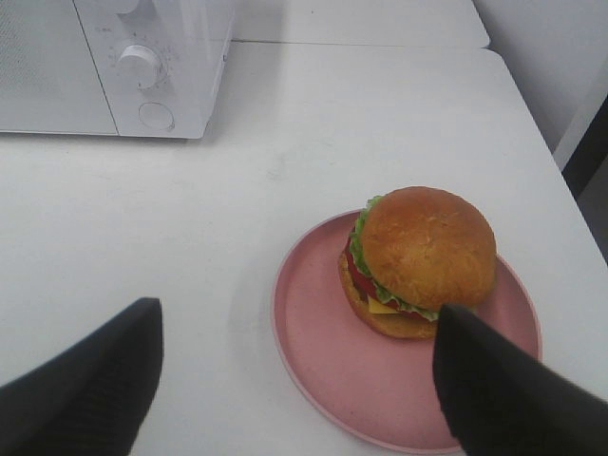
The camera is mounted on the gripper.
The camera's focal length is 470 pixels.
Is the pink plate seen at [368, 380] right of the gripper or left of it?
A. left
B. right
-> B
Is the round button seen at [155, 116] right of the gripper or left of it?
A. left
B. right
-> A
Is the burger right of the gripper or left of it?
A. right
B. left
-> A
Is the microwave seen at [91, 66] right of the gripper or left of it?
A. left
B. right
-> A
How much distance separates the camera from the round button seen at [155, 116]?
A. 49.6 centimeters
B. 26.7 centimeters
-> A
